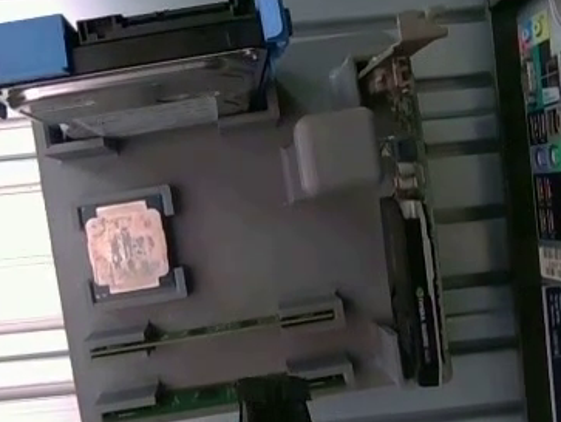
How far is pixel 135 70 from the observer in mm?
207

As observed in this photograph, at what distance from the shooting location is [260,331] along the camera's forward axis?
0.35 metres

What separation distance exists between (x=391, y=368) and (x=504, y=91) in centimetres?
17.0

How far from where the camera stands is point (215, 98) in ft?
0.87

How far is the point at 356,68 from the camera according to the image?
1.068 feet

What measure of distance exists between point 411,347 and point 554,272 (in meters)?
0.10

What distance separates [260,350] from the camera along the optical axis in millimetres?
355

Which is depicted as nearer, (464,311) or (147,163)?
(147,163)

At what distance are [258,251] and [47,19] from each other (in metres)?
0.19

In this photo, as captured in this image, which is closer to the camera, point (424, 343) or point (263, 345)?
point (424, 343)

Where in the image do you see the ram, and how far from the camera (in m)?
(166, 404), 0.338 m

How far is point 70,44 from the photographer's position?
204 mm

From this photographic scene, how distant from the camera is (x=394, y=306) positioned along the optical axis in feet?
1.09

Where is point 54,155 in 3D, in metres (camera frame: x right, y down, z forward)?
(-0.121, -0.030, 0.319)

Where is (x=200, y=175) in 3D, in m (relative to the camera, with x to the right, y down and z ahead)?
(-0.047, -0.021, 0.352)

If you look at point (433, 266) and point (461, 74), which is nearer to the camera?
point (433, 266)

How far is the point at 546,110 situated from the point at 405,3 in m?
0.10

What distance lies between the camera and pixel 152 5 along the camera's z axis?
357mm
